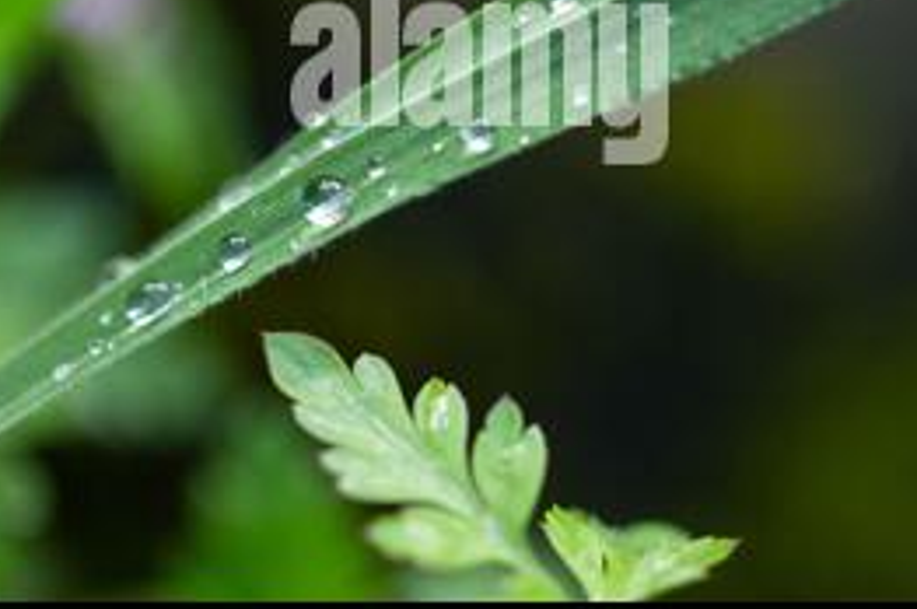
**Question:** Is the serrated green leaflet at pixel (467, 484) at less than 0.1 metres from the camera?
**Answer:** No.

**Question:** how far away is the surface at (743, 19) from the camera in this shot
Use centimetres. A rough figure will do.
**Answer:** It's about 22 centimetres away.

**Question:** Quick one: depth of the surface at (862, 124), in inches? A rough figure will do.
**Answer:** Its depth is about 16 inches.

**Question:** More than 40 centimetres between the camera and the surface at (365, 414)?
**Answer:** No.

